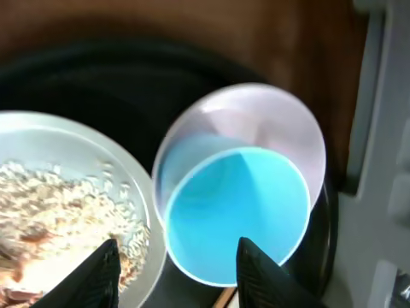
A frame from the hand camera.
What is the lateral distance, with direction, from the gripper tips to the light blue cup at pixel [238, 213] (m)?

right: 0.04

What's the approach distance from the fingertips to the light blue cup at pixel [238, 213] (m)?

0.08

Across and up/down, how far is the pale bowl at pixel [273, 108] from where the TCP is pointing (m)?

right: 0.06; up: 0.02

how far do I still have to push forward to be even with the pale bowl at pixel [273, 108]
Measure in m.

0.10

